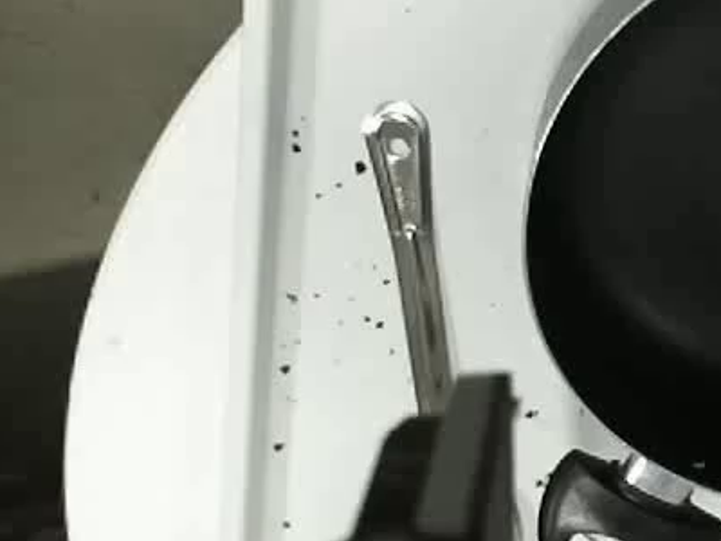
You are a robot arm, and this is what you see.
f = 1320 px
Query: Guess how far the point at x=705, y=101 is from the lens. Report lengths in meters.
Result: The depth is 0.591 m.
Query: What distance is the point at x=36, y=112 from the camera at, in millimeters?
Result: I'd say 1602 mm.
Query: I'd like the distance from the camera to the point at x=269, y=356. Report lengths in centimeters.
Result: Approximately 68.4 cm.
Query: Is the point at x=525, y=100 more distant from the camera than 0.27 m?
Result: yep
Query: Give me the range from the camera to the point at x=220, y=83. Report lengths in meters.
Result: 0.639 m or so.
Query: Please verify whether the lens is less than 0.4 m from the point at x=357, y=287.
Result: nope
